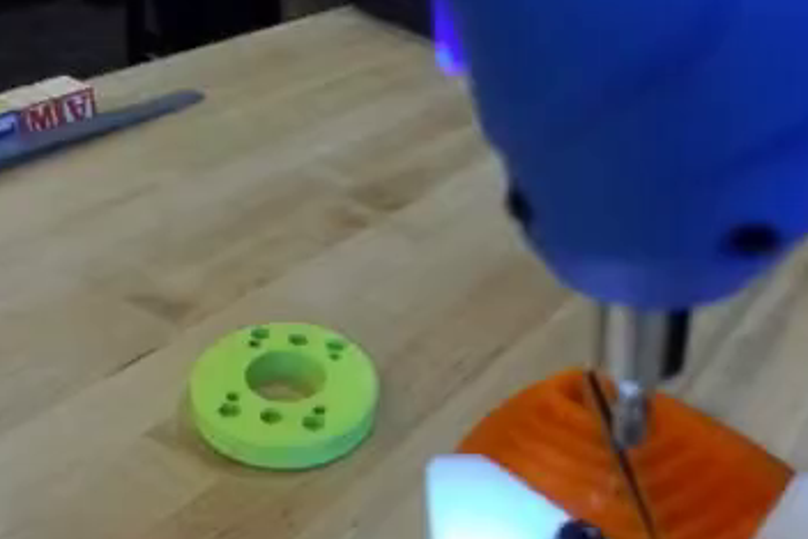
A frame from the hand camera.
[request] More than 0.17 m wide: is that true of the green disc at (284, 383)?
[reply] No.
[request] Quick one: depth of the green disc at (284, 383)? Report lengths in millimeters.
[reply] 418 mm.
